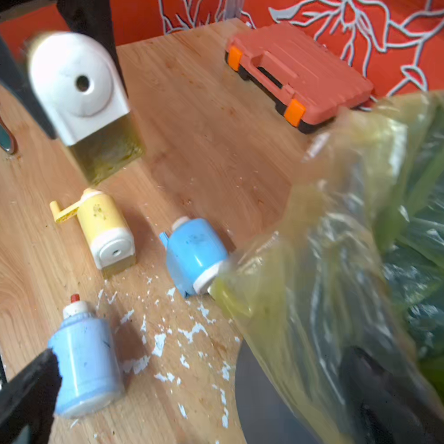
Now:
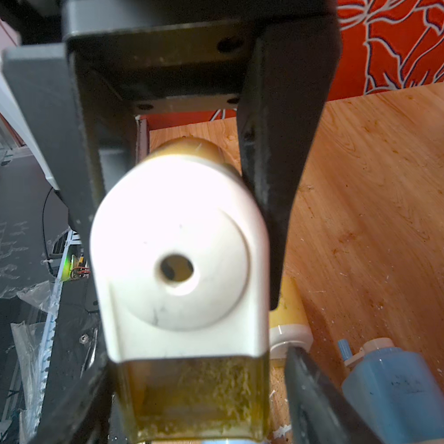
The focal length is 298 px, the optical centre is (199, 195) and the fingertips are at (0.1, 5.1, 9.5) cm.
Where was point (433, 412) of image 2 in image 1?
[212, 249]
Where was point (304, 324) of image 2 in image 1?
[122, 225]
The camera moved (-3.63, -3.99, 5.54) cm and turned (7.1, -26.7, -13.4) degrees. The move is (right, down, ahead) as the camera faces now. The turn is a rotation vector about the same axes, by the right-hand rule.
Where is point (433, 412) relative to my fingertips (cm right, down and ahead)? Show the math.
Same point in image 1: (212, 249)
Lens distortion: small, but non-square pixels can throw off triangulation
Estimated depth ≈ 22.1 cm
Right of the camera ≈ 17.4 cm
Down from the camera ≈ 15.0 cm
From the fingertips = (right, down, depth) − fingertips = (17.4, 15.0, 22.1) − (0.1, 5.1, 9.5) = (17.3, 9.9, 12.6) cm
Between the fingers? no
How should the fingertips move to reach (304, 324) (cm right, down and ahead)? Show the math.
Same point in image 1: (122, 225)
Lens distortion: small, but non-square pixels can throw off triangulation
Estimated depth ≈ 27.1 cm
Right of the camera ≈ 9.6 cm
Down from the camera ≈ 10.9 cm
From the fingertips = (right, down, depth) − fingertips = (9.6, 10.9, 27.1) − (0.1, 5.1, 9.5) = (9.5, 5.8, 17.6) cm
Between the fingers? no
